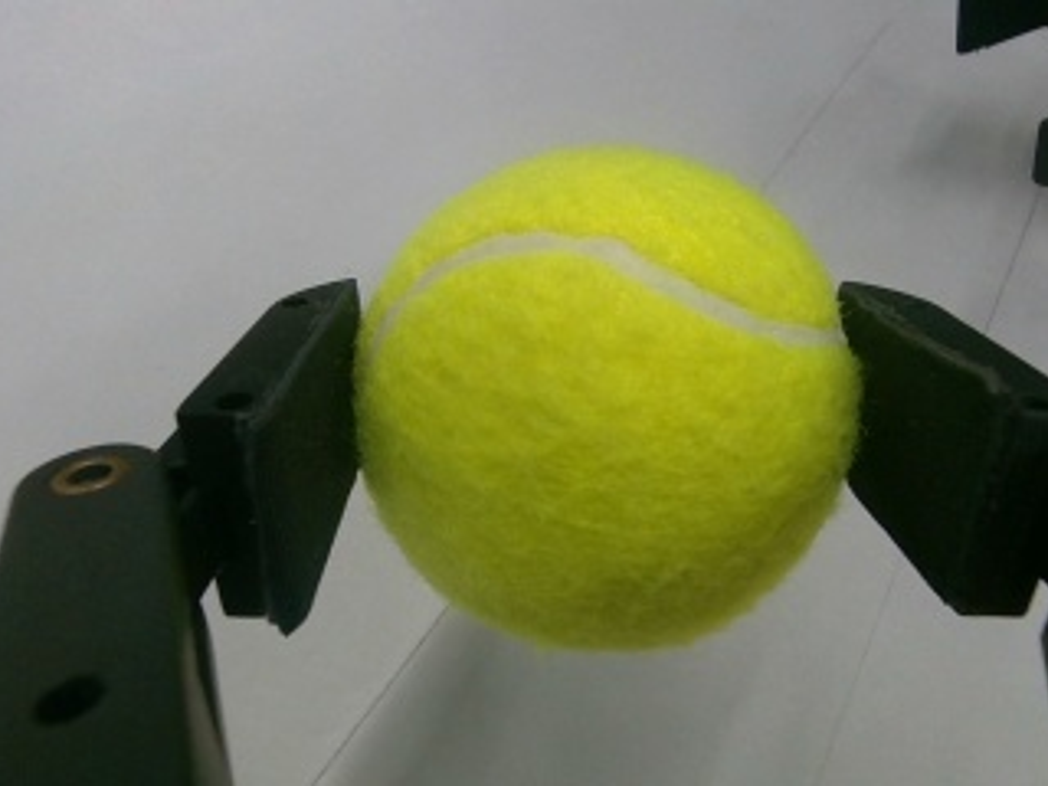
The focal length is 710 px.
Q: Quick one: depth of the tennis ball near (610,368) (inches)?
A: Around 3.1in.
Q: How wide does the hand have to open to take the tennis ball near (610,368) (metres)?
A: Around 0.065m.
